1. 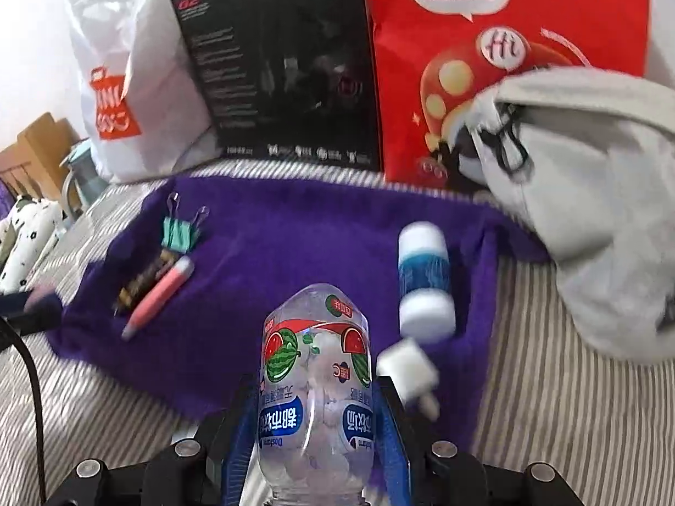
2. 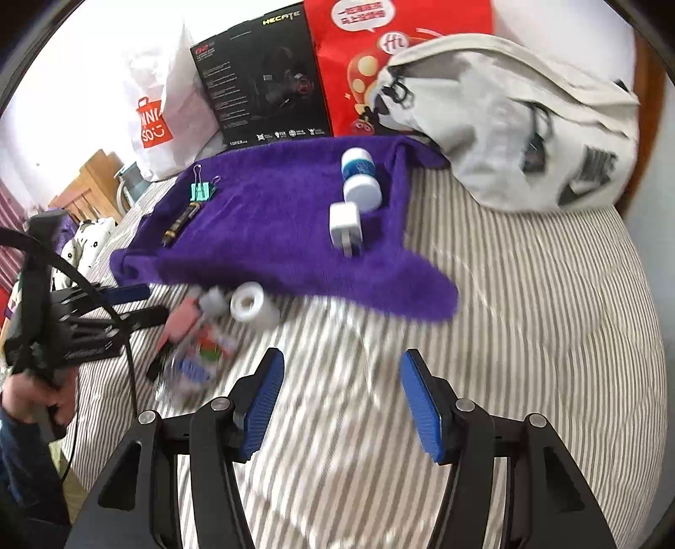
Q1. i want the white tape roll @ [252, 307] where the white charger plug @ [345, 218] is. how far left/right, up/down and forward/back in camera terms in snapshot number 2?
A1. 6.8 cm to the right, 7.2 cm up and 3.1 cm forward

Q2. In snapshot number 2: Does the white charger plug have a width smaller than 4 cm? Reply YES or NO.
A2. YES

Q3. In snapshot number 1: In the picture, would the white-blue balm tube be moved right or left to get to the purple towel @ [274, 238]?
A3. left

